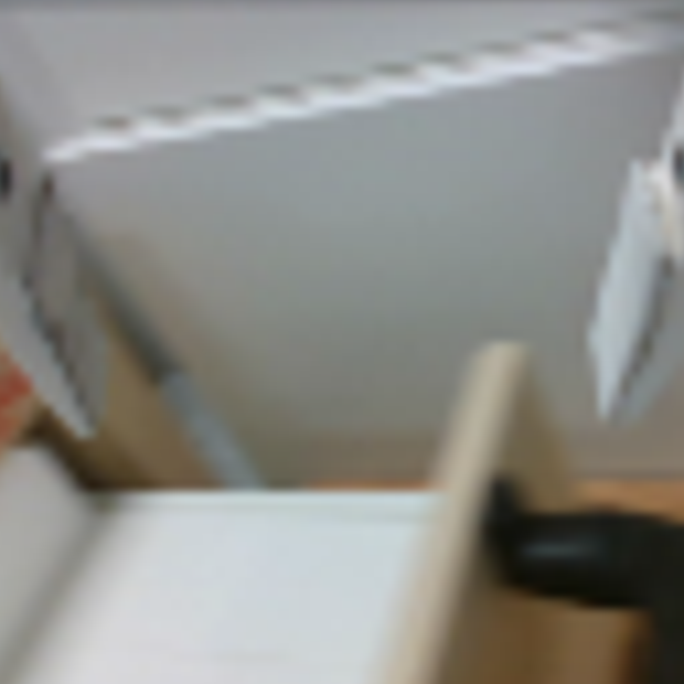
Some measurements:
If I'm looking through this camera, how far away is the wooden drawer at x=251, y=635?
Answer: 18.7 inches.
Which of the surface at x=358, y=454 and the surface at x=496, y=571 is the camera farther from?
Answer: The surface at x=358, y=454.
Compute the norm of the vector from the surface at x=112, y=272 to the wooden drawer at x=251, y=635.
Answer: 9.0 inches.
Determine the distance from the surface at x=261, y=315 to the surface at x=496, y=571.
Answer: 9.9 inches.
